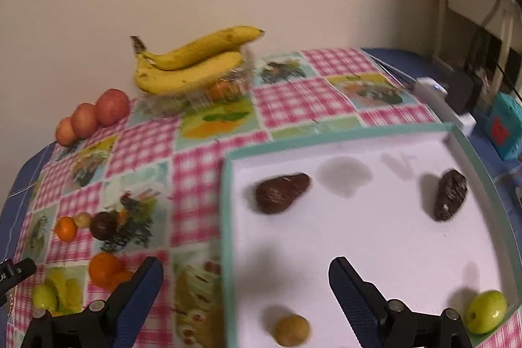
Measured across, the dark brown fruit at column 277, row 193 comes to 27 millimeters.
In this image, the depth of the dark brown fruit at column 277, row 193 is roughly 186 millimeters.
